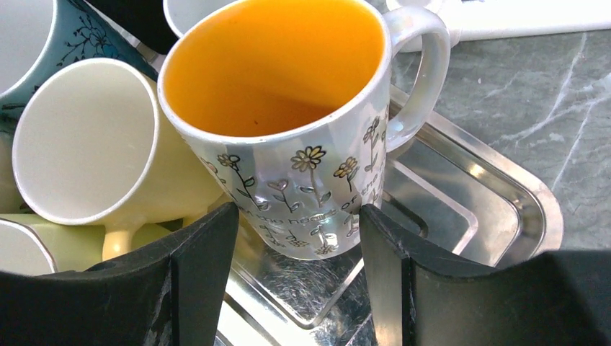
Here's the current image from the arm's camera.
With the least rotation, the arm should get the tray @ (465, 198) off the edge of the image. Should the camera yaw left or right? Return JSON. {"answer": "left"}
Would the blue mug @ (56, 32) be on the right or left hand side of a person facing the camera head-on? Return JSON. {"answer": "right"}
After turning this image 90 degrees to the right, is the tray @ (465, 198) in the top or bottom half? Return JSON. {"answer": "bottom"}
